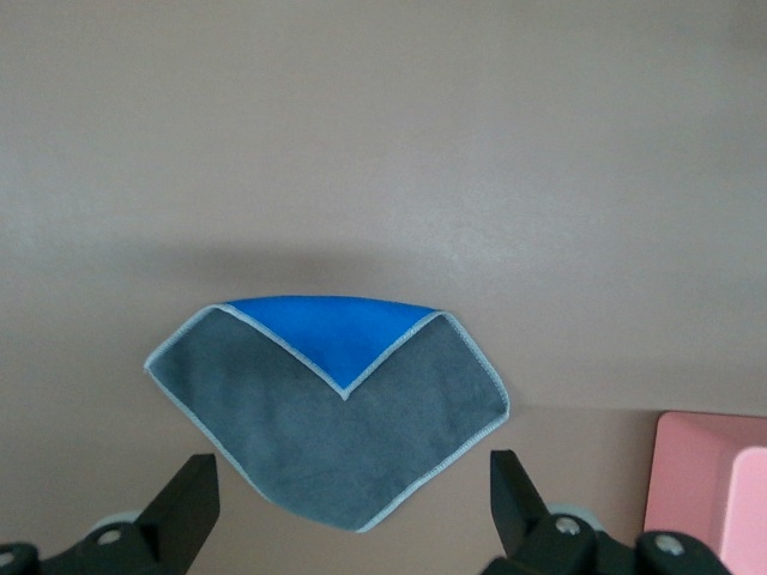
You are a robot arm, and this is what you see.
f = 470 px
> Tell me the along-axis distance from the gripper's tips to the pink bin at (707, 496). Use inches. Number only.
7
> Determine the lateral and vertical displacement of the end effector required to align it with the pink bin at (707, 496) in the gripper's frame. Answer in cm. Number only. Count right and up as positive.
[25, -12]
